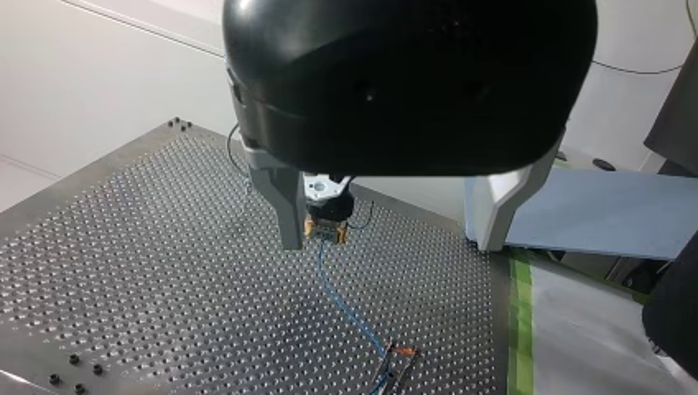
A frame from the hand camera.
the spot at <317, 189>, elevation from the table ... 209 millimeters
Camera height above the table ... 512 millimeters
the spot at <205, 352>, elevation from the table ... 0 millimeters
